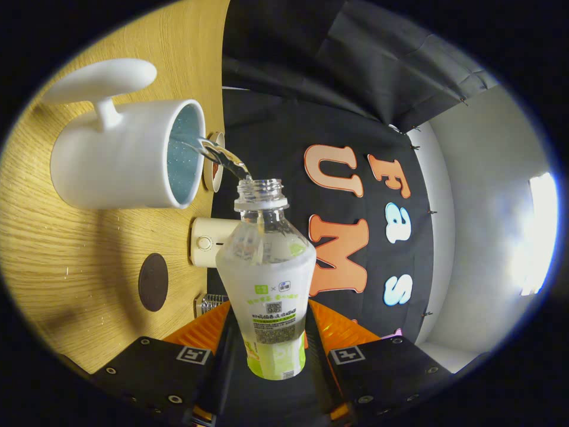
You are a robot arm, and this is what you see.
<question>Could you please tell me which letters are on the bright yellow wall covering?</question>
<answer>The wall covering is actually black, and the letters on it include F, A, S, U and M.</answer>
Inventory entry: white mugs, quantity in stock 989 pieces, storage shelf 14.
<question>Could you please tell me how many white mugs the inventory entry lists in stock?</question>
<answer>The entry lists 989 pieces in stock.</answer>
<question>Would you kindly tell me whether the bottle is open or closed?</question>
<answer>The bottle is open, with no cap on its neck.</answer>
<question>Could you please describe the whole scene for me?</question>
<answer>A gripper with black and orange parts holds a labelled plastic bottle, and liquid is pouring from it into a white mug on a wooden desk. A dark round disc lies on the desk nearby. Behind it is a black covering decorated with orange and pale blue letters, and the whole view appears turned on its side.</answer>
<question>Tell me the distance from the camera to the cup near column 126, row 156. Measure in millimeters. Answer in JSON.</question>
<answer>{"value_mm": 55}</answer>
